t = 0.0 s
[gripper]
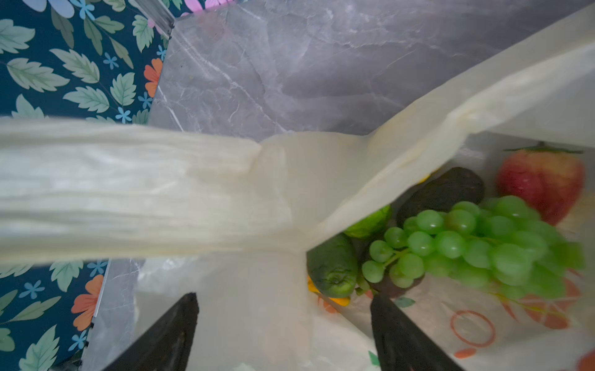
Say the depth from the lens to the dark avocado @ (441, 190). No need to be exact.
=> Roughly 0.21 metres
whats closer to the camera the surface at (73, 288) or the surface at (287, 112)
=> The surface at (287, 112)
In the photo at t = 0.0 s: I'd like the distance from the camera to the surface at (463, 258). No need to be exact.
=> Roughly 0.16 metres
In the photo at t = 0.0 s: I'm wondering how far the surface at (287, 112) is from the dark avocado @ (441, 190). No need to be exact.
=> Roughly 0.23 metres
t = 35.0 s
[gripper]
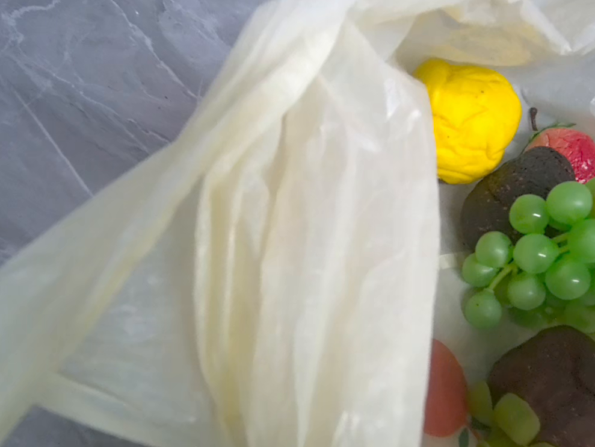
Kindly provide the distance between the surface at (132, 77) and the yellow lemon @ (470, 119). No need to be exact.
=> Roughly 0.17 metres
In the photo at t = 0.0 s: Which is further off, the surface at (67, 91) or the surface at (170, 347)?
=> The surface at (67, 91)
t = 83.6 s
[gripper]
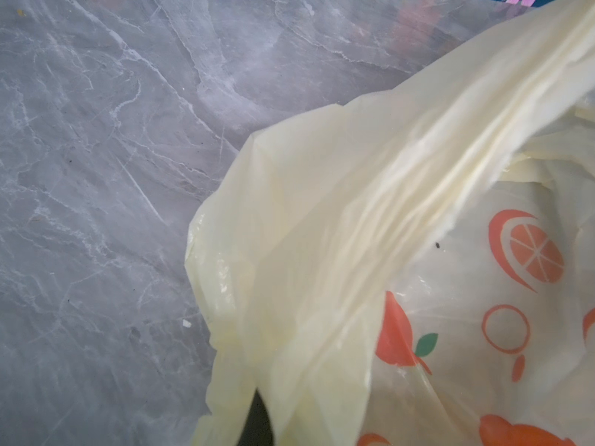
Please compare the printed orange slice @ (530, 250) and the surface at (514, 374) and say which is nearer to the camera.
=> The surface at (514, 374)
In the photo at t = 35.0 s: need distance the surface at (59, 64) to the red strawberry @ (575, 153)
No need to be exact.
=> Roughly 0.26 metres
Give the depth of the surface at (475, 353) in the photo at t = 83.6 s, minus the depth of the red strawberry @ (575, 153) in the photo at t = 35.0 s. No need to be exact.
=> -0.03 metres
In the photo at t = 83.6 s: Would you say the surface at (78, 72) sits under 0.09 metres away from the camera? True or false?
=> False
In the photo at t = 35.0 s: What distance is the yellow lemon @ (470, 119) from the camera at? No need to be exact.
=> Roughly 0.19 metres
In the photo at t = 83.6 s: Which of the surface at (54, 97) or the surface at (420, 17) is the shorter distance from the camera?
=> The surface at (54, 97)
